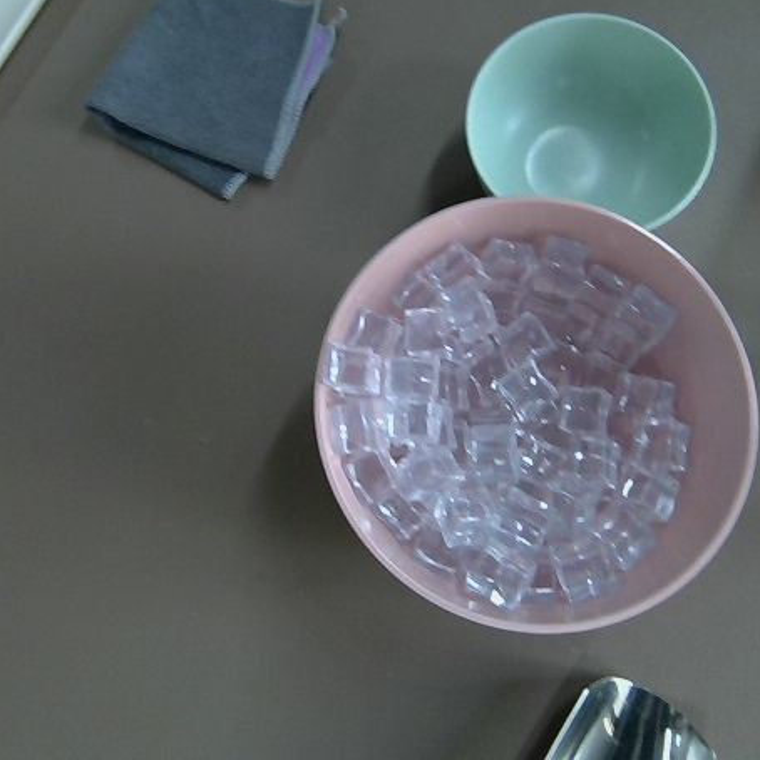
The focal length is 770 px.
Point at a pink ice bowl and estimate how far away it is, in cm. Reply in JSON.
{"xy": [534, 410], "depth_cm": 39.5}
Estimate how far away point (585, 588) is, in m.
0.354
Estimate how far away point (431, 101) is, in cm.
49.1
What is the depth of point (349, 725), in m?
0.411
